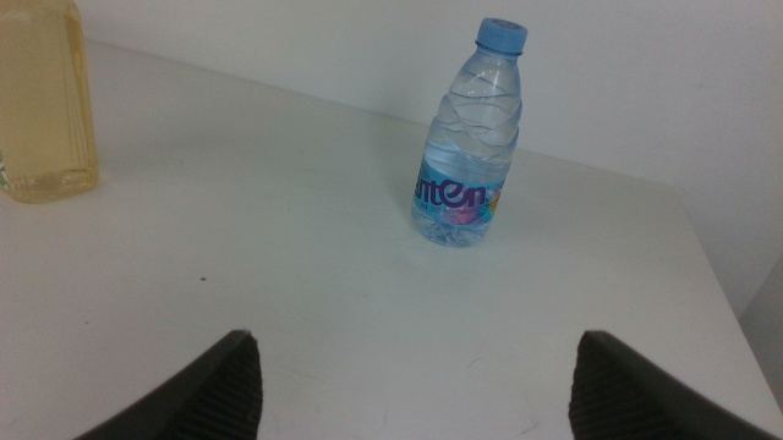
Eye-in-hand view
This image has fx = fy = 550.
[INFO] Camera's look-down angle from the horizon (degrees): 32
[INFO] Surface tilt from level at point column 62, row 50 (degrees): 88
